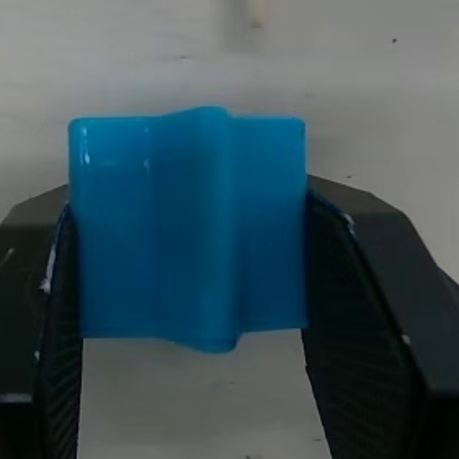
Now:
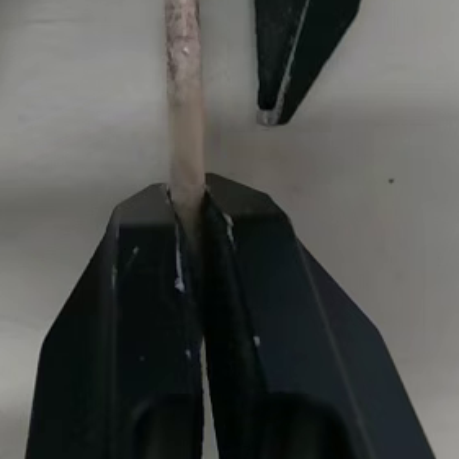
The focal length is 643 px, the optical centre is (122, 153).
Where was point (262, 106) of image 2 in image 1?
moved
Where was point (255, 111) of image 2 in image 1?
moved
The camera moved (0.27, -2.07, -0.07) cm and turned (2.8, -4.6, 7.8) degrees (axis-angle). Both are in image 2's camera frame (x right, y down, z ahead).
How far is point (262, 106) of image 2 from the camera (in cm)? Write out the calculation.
In image 1: it moved, so can't triangulate
Depth by eye ≈ 9.8 cm
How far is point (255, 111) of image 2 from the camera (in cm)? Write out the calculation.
In image 1: it moved, so can't triangulate
Depth by eye ≈ 10.4 cm
